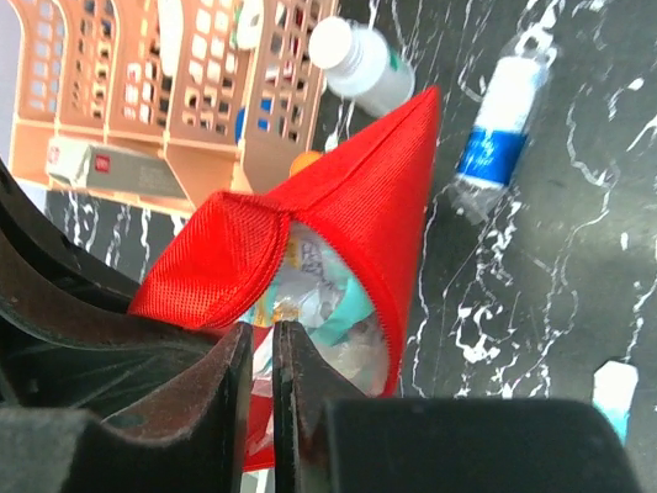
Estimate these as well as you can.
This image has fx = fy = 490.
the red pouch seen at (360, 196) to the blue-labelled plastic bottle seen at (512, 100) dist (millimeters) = 213
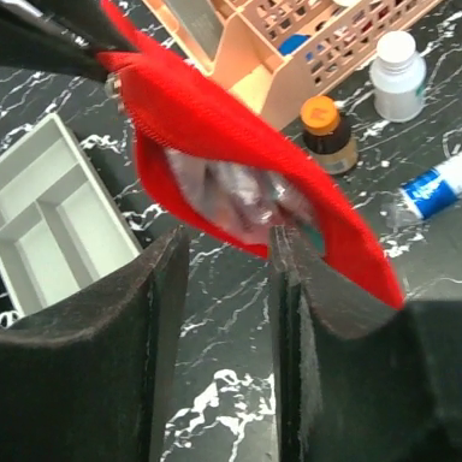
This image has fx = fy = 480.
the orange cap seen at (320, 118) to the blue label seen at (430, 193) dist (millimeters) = 116
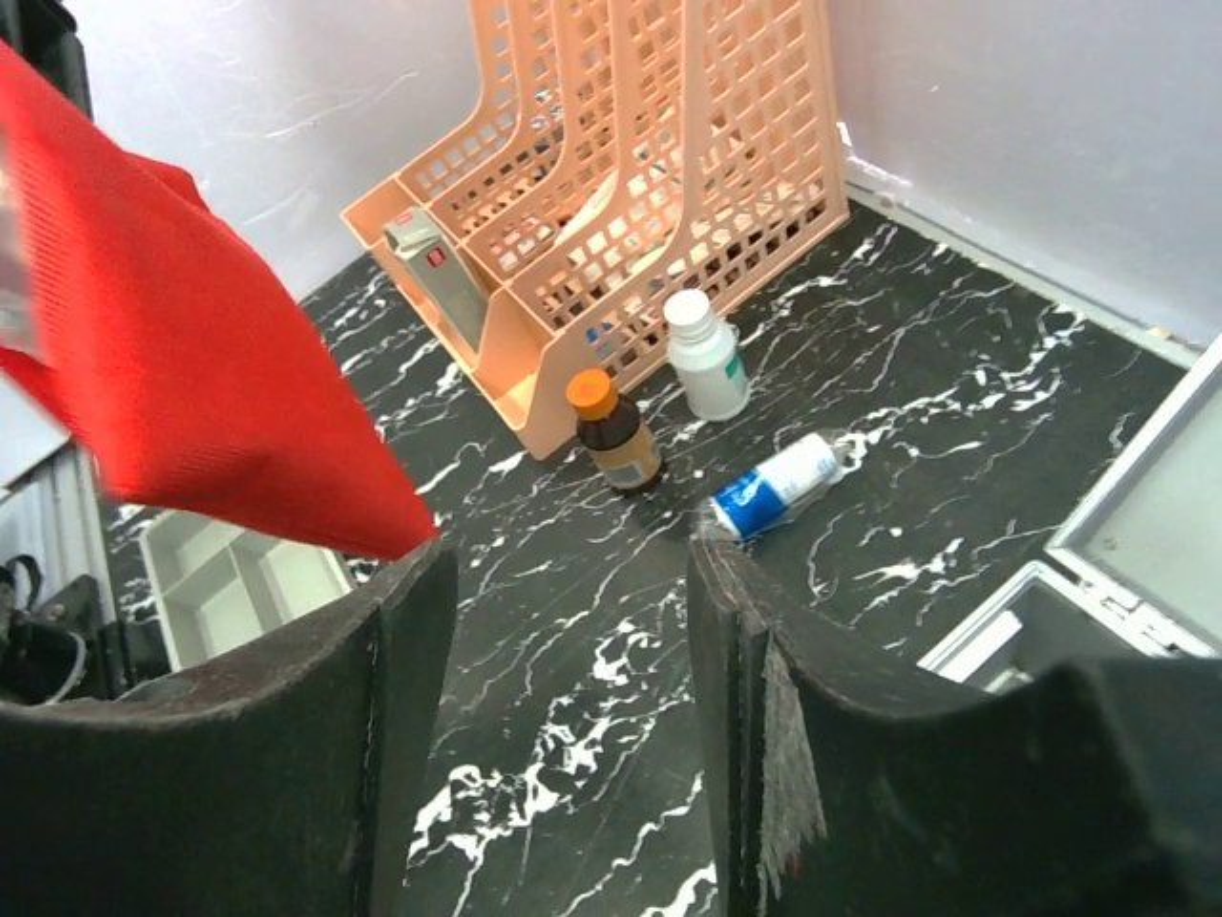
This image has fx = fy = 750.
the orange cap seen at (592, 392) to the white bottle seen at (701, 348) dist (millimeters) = 79
